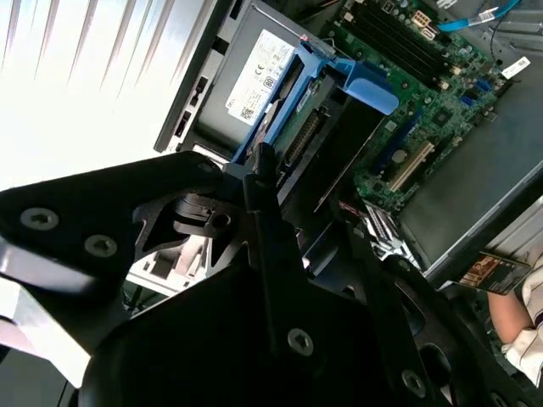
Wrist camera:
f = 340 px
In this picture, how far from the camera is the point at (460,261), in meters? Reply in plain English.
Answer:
Looking through the camera, the point at (460,261) is about 0.388m away.
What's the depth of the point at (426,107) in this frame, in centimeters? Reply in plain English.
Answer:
Along the camera's viewing axis, the point at (426,107) is 44.5cm out.
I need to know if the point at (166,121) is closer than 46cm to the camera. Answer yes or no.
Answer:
Yes
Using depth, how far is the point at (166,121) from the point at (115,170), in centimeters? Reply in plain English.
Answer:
distance from the point at (166,121) to the point at (115,170) is roughly 22.6cm
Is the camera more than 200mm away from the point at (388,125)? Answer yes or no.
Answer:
Yes
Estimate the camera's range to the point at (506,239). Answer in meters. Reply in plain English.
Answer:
From the lens, the point at (506,239) is about 0.582m away.
